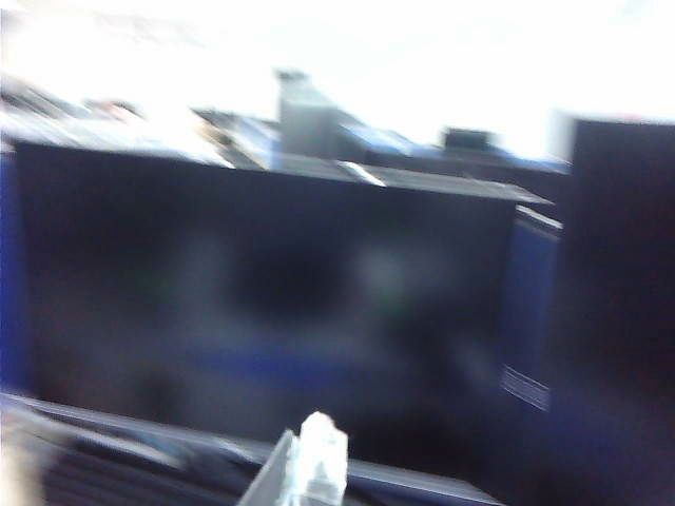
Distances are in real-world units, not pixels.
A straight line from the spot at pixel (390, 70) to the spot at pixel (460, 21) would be 38.6 cm long.
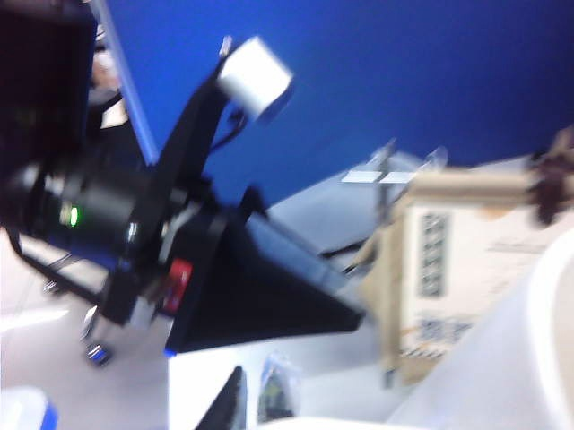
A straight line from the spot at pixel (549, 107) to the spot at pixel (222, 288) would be 49.0 cm long.
